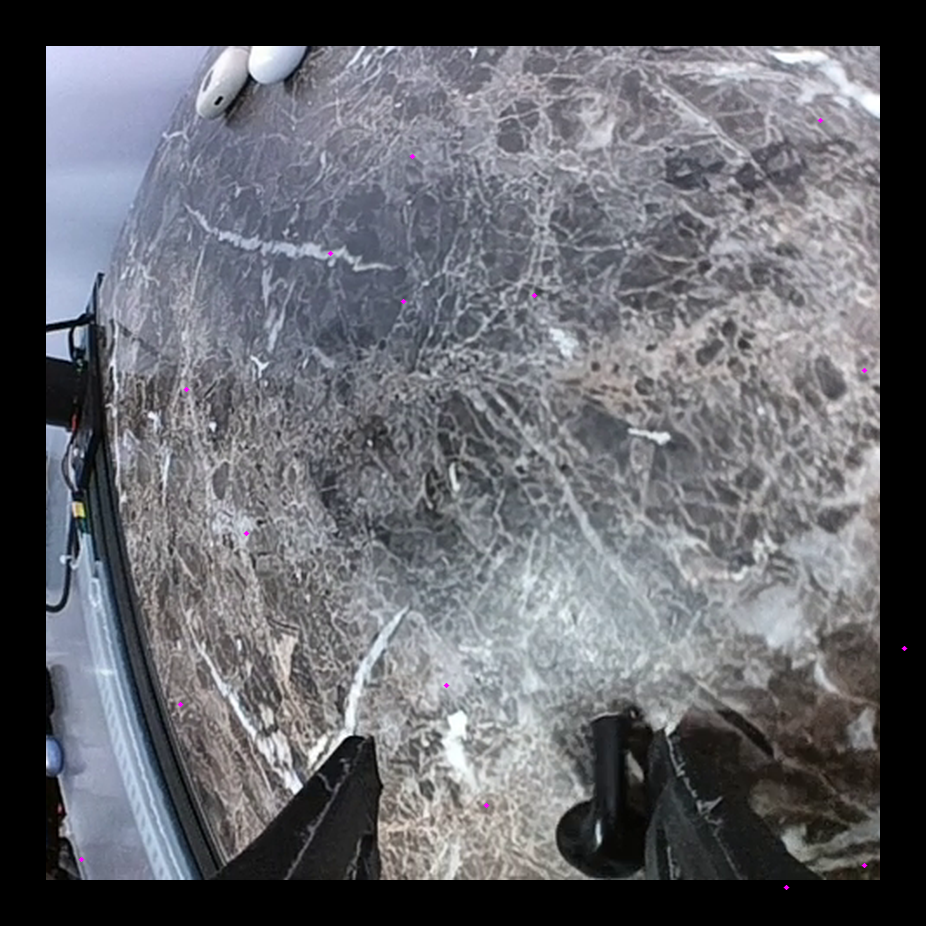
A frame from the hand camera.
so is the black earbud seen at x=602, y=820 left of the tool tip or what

No

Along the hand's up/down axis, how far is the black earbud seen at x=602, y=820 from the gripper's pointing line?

Down by 10 millimeters

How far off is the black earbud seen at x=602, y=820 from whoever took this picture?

~93 millimeters

